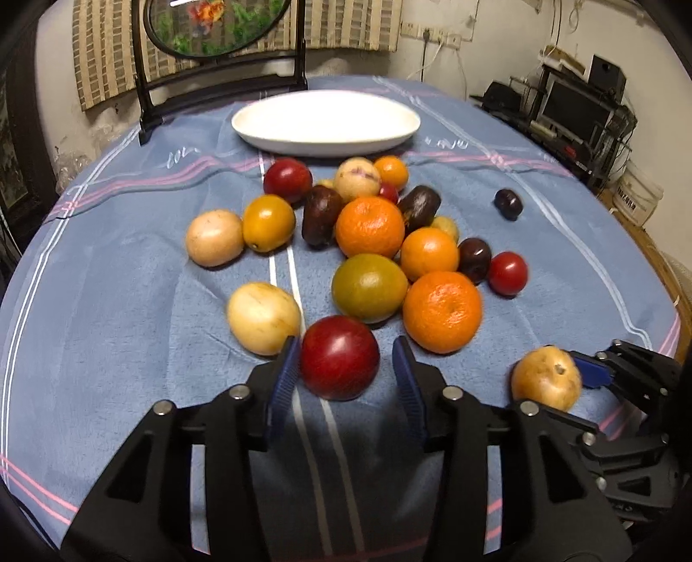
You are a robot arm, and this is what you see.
Between the white oval plate near (325,146) and the dark red round fruit near (340,362), what's the distance? No need to be exact. Answer: approximately 21 cm
Which object, the dark red round fruit near (340,362) or the white oval plate near (325,146), has more distance to the camera? Answer: the white oval plate
Compute the depth of pixel (325,384) in camera coordinates. No need to be exact. Answer: approximately 11 cm
How far back from the lens is pixel (505,179)? No need to be exact. Answer: approximately 28 cm
